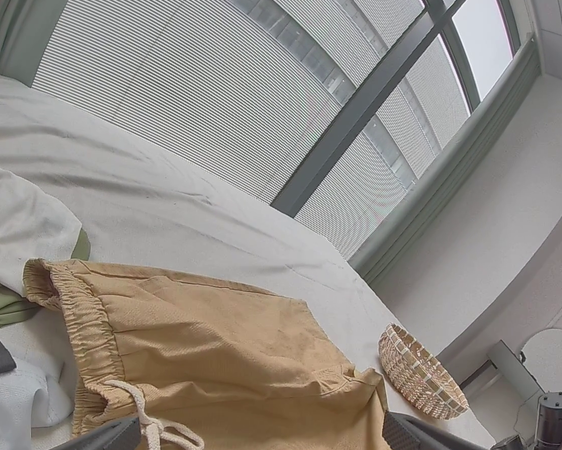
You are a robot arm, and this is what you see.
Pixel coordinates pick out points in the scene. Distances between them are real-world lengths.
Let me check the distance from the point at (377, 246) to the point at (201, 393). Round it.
1.81 m

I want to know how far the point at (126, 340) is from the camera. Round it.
0.15 m

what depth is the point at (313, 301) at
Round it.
0.59 m

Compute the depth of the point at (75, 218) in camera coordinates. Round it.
0.27 m

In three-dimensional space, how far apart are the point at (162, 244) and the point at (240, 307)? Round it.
0.15 m

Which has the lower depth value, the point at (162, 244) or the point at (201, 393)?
the point at (201, 393)

